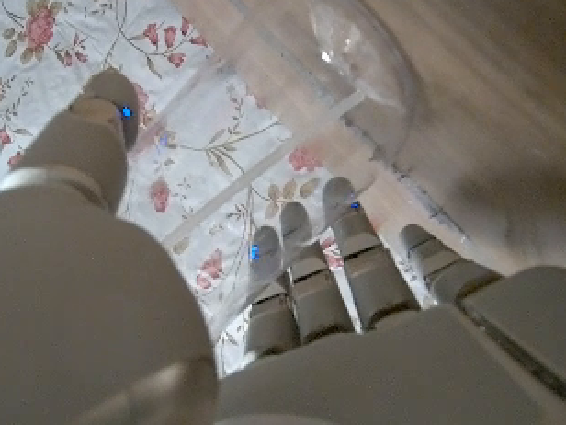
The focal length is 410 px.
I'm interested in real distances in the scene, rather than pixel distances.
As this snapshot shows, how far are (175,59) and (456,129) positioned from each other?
0.498m

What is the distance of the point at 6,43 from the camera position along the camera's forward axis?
61.3 cm

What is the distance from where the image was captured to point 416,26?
104mm

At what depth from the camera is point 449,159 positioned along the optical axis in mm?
147

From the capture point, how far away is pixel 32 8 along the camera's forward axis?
0.609 m

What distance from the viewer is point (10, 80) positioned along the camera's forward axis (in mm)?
603

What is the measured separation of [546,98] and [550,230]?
52 millimetres

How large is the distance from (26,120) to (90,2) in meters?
0.185

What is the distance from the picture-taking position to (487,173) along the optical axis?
12.9 centimetres

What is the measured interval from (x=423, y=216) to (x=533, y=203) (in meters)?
0.106

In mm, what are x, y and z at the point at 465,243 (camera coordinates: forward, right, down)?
(200, 84, 14)

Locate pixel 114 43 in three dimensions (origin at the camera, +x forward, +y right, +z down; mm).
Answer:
(574, -241, -219)

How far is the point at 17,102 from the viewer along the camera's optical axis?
0.595m

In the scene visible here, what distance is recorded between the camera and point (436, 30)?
0.098 metres

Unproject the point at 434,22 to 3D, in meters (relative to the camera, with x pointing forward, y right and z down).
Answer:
(0.096, 0.033, -0.038)

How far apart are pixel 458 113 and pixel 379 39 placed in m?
0.029

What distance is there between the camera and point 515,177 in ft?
0.384

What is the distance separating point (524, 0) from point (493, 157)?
54 mm
